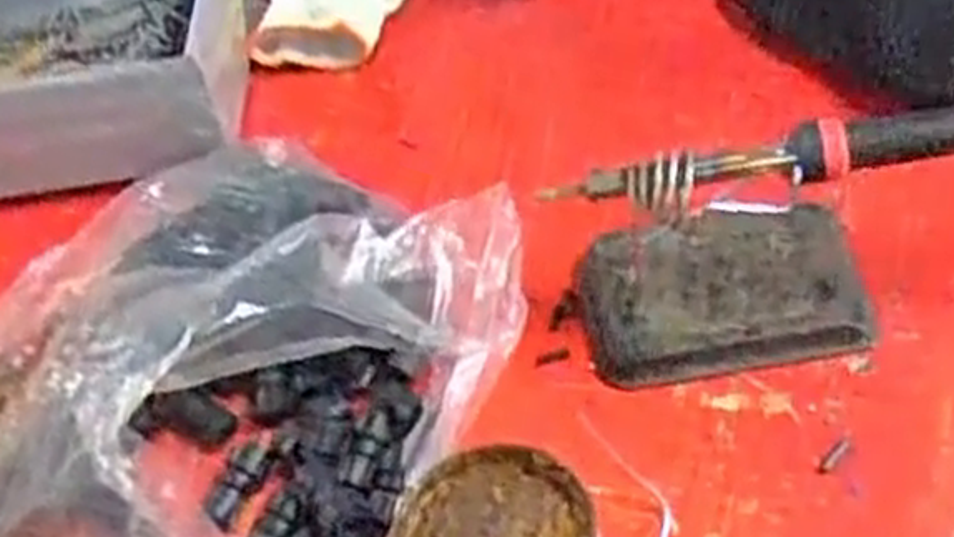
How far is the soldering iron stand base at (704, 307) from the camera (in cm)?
56.6
